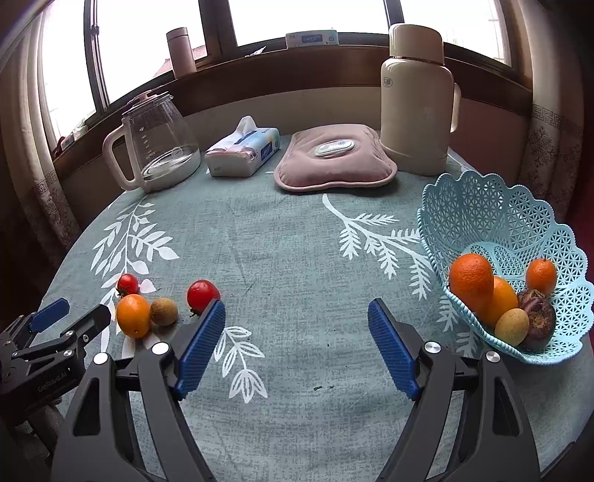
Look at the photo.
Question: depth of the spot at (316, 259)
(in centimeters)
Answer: roughly 20.7 centimeters

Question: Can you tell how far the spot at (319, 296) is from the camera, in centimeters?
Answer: roughly 17.9 centimeters

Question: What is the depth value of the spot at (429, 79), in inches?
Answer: roughly 8.3 inches

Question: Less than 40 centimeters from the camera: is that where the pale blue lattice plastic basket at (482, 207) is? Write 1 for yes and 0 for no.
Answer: 1

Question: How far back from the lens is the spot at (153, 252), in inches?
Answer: roughly 9.8 inches

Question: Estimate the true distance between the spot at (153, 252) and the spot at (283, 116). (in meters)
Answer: roughly 0.445 meters

